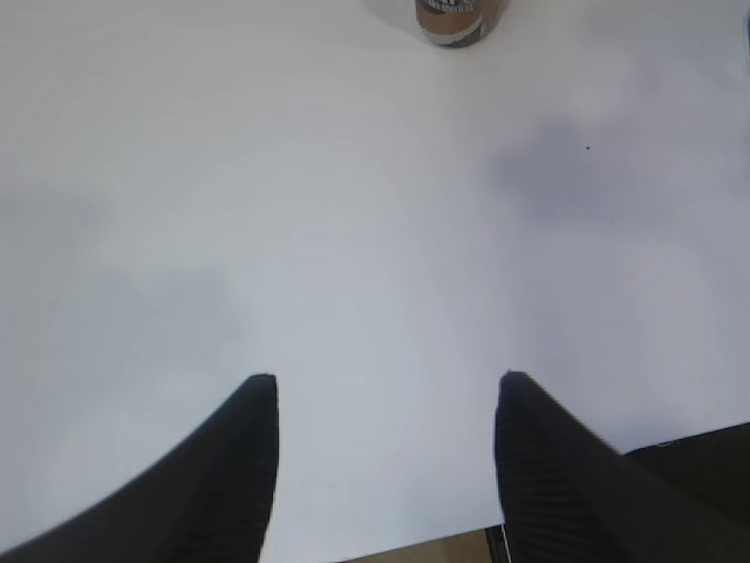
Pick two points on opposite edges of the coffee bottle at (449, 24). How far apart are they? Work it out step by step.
Real size: about 5.0 cm
Edges: (420, 24), (493, 24)
Size in the image = 493 - 420 = 73 px
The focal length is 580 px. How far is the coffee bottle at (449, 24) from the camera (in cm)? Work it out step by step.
Depth = focal length * real size / size in the image = 580 * 5.0 / 73 = 39.7 cm
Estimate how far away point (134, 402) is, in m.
0.397
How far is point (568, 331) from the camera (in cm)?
37.1
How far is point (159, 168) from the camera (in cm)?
42.1
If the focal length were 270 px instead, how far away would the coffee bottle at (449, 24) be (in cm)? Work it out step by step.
Depth = focal length * real size / size in the image = 270 * 5.0 / 73 = 18.5 cm
